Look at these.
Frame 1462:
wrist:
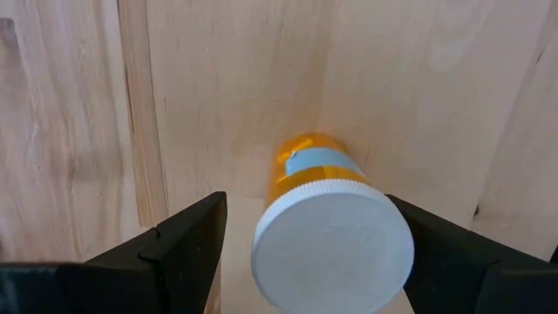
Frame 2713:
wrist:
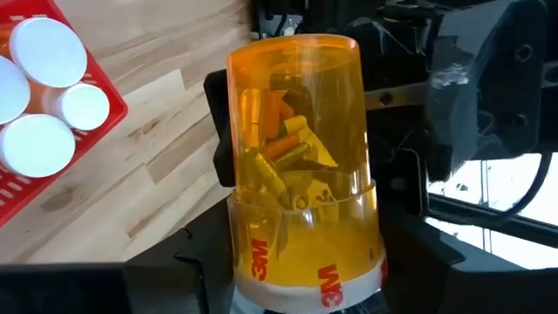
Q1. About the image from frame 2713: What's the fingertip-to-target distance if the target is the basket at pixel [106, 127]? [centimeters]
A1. 22.7 centimetres

